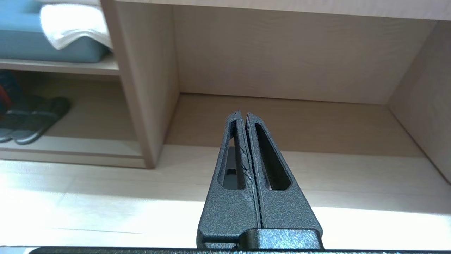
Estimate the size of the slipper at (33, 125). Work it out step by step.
Physical size ≈ 26.4 cm
Endpoints: (15, 142), (64, 97)
Size in pixels = √((64 − 15)² + (142 − 97)²) = 67 px
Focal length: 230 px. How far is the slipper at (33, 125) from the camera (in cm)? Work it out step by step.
Distance from the camera = focal length × physical size ÷ size in pixels = 230 × 26.4 ÷ 67 = 90.6 cm
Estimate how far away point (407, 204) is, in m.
0.81
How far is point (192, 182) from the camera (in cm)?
85.5
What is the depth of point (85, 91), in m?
1.10
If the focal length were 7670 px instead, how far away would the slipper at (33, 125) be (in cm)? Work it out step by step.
Distance from the camera = focal length × physical size ÷ size in pixels = 7670 × 26.4 ÷ 67 = 3022.2 cm
